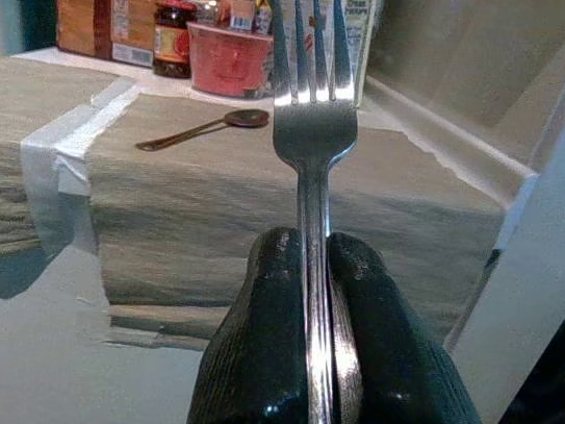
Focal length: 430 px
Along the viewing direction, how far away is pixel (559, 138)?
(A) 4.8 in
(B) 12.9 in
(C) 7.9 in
B
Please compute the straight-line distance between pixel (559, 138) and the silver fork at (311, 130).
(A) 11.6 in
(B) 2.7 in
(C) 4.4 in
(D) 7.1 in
A
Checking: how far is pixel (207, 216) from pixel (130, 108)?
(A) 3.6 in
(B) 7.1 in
B
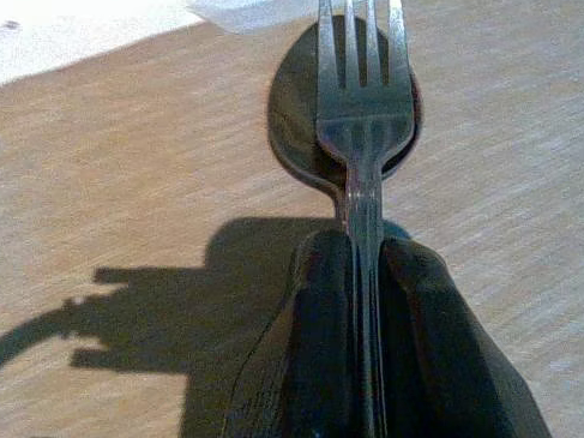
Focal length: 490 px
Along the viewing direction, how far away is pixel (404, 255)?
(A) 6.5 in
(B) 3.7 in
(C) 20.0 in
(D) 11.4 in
B
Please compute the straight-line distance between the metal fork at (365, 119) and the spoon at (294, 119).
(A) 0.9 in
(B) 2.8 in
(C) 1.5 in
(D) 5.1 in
A
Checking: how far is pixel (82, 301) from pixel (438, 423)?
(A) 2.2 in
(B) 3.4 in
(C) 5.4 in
B
